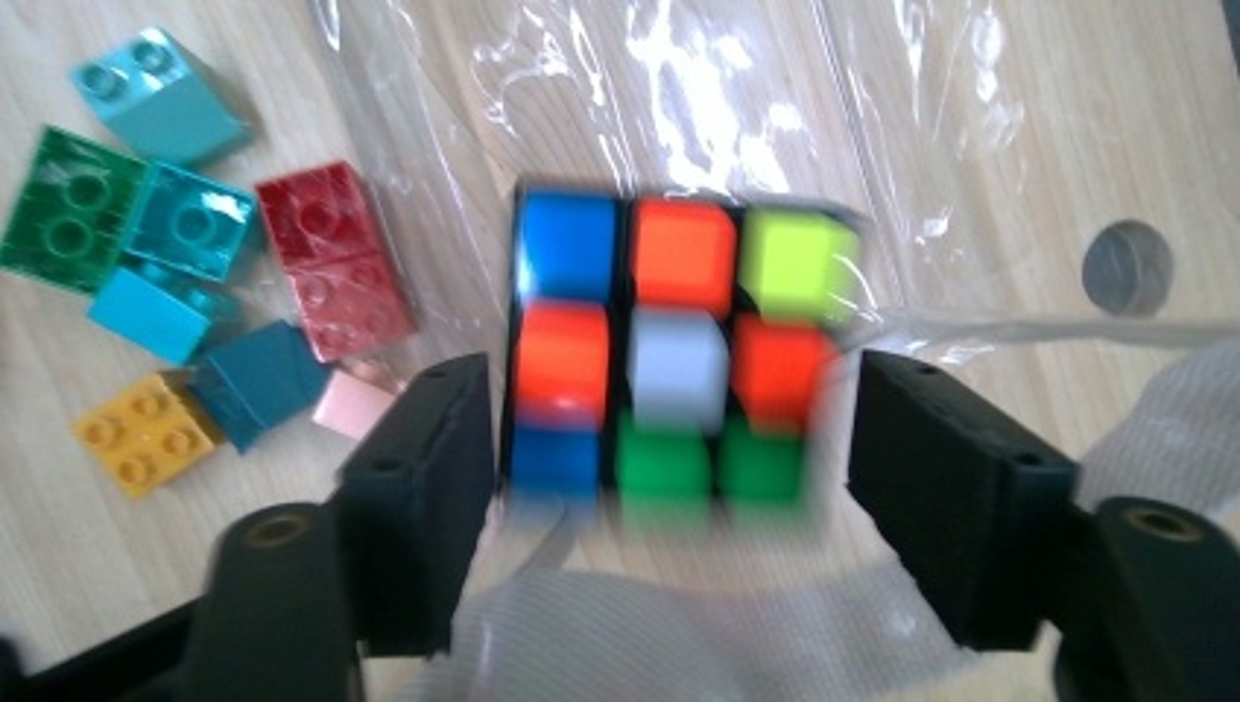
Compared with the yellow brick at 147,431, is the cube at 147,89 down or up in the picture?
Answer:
up
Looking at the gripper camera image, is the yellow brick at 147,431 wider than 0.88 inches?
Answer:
yes
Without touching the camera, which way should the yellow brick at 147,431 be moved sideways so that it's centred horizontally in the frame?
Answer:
right
